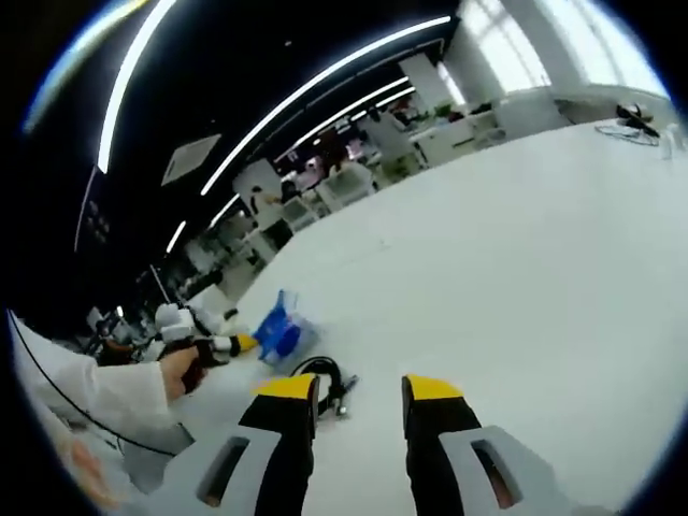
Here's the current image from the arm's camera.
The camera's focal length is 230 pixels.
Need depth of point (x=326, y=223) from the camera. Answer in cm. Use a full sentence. Seen from the camera, point (x=326, y=223) lies at a depth of 113 cm.
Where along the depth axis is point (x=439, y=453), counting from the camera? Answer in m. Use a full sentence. The camera is separated from point (x=439, y=453) by 0.05 m.
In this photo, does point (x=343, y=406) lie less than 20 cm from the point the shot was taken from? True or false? False
